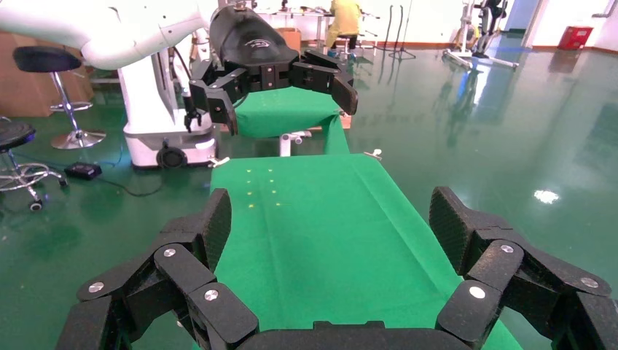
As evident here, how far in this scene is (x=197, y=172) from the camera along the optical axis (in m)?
2.055

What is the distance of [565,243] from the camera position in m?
1.665

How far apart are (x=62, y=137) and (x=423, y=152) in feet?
9.265

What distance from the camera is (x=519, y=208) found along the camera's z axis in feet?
6.296

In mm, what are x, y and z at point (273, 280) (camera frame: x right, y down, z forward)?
(-80, 217, 678)

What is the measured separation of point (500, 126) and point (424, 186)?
1.331m

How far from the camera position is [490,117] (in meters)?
3.040

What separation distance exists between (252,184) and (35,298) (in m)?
1.084

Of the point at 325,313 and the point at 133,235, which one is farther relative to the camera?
the point at 133,235

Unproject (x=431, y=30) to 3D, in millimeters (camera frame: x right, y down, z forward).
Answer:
(2011, -2486, 5294)

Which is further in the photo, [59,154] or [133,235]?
[59,154]

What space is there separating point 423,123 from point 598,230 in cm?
153.8

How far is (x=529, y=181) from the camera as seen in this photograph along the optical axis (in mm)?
2146

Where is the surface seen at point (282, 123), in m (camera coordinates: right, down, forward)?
(-0.135, -0.259, 1.498)

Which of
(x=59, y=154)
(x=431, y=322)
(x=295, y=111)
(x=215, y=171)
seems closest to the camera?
(x=431, y=322)

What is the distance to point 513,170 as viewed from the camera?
227.6 centimetres

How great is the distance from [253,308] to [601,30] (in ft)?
23.860

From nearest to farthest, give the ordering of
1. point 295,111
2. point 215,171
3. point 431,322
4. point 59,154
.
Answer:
point 431,322 < point 215,171 < point 295,111 < point 59,154

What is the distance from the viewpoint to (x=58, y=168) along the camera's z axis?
208.9 centimetres

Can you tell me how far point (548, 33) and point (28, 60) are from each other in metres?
7.075

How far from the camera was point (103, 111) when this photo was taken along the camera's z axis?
295.1cm

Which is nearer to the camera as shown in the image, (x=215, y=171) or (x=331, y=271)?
(x=331, y=271)

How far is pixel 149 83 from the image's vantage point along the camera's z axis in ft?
5.973
